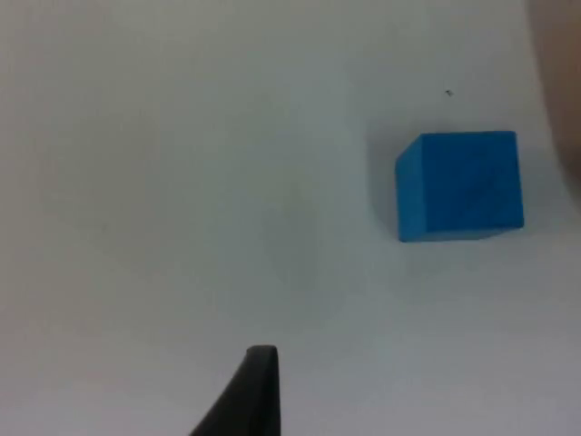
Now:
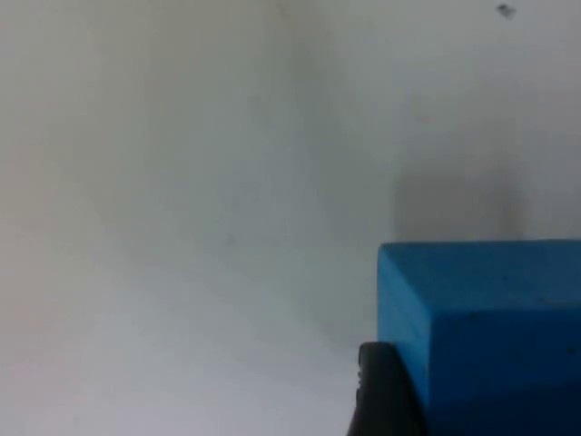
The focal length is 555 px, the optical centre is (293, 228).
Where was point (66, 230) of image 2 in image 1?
[253, 161]
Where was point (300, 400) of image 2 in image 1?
[356, 260]
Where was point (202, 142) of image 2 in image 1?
[322, 126]
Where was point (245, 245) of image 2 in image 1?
[336, 176]
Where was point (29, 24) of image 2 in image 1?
[255, 70]
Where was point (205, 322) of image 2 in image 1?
[313, 213]
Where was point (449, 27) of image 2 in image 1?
[431, 89]
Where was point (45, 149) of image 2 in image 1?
[251, 123]
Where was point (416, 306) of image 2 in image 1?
[427, 151]
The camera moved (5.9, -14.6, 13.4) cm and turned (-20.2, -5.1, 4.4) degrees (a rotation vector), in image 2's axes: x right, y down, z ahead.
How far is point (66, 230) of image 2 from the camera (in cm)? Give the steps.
Same point in image 1: (253, 161)
Lens distortion: small
Corrected for the turn = (253, 161) rotated by (20.2, 5.1, -4.4) degrees = (288, -53)
Parallax in y = -53 - 230 = -283 px
Pixels from centre = -53 - 228 = -281 px
Depth = (focal length * move down - pixels from centre * move ahead) / parallax = (555 * (-14.6) - (-281) * 13.4) / (-283) = (-8103 - (-3765.4)) / (-283) = -4337.6 / (-283) = 15.3 cm
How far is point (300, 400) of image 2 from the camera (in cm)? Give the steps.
Same point in image 1: (356, 260)
Lens distortion: small
Corrected for the turn = (356, 260) rotated by (20.2, 5.1, -4.4) degrees = (406, 51)
Parallax in y = 51 - 400 = -349 px
Pixels from centre = 51 - 228 = -177 px
Depth = (focal length * move down - pixels from centre * move ahead) / parallax = (555 * (-14.6) - (-177) * 13.4) / (-349) = (-8103 - (-2371.8)) / (-349) = -5731.2 / (-349) = 16.4 cm
